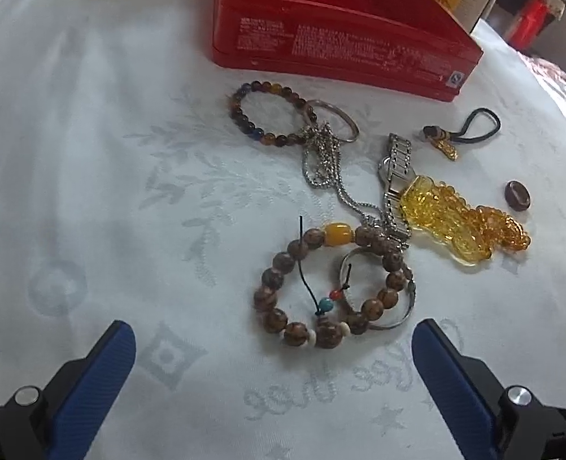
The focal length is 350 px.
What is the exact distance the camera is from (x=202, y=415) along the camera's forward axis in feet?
0.445

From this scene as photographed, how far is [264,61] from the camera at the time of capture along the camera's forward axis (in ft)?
0.848

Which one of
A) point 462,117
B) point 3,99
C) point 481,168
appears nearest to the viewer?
point 3,99

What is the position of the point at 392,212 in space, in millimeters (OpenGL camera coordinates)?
(70, 11, -216)

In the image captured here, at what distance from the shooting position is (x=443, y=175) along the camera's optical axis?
0.253m

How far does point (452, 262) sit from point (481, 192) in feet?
0.290

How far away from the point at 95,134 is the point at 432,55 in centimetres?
28.3

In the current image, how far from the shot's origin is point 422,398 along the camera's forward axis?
159mm

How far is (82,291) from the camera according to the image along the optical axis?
15.0 cm

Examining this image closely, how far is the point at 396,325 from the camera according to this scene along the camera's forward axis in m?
0.177

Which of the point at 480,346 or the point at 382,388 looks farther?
the point at 480,346

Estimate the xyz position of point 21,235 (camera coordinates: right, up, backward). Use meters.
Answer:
(-0.147, -0.003, -0.155)

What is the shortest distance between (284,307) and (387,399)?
0.072m

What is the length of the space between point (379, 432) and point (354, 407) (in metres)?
0.020

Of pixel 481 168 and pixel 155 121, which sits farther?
pixel 481 168

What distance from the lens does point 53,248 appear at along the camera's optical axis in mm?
157

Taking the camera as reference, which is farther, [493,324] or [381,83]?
[381,83]

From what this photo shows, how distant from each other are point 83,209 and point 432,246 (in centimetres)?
21.5

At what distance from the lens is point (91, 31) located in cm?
25.8

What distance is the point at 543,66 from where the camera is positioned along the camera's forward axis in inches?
63.47

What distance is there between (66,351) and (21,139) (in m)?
0.154

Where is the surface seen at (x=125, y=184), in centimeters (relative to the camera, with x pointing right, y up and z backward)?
(-9.1, 2.6, -18.6)

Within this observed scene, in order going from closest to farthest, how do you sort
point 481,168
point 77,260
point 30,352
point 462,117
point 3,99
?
point 30,352
point 77,260
point 3,99
point 481,168
point 462,117
